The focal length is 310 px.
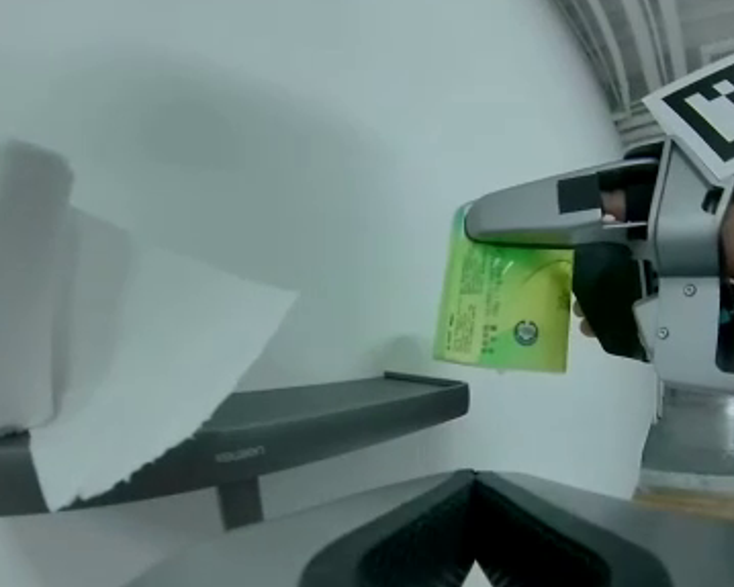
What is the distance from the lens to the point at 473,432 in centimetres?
31.8

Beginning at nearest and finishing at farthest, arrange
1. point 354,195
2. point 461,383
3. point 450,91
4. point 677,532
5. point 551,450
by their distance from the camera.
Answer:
1. point 677,532
2. point 461,383
3. point 354,195
4. point 450,91
5. point 551,450

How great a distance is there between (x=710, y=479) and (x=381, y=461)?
6.648 feet

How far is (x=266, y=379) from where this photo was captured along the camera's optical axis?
0.210m

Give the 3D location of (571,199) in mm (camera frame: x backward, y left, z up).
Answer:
(-125, -95, 50)

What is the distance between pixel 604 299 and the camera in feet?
0.538

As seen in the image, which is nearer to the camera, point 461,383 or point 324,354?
point 461,383

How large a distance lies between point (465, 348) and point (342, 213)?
15.3cm

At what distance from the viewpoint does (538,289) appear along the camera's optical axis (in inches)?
6.02

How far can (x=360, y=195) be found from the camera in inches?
10.65

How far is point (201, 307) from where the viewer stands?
0.404ft

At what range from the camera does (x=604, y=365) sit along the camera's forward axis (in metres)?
0.647

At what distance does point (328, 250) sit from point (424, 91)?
0.237m

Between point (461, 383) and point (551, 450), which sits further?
point (551, 450)

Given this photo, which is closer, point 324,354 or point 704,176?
point 704,176

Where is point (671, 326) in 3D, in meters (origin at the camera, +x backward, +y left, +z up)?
(-0.088, -0.127, -0.011)

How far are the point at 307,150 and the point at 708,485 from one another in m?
2.200

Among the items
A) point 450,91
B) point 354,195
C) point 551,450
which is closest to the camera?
point 354,195

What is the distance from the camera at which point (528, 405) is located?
0.393 m

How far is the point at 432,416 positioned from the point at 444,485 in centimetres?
7.5

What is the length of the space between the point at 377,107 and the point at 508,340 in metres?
0.259

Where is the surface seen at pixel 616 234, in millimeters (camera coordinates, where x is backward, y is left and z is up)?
(-116, -117, 33)

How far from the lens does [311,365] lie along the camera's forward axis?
0.750 ft
